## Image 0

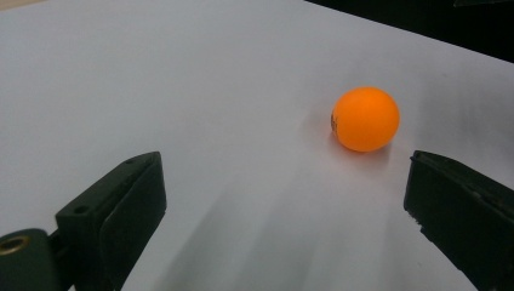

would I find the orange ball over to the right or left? right
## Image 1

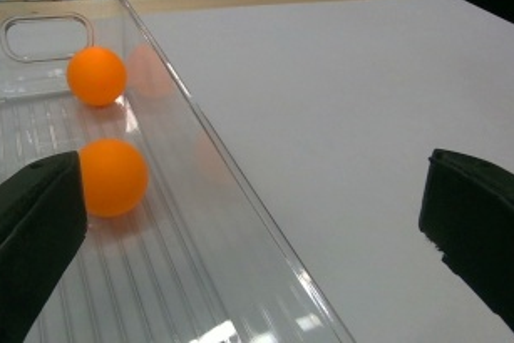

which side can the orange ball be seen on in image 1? left
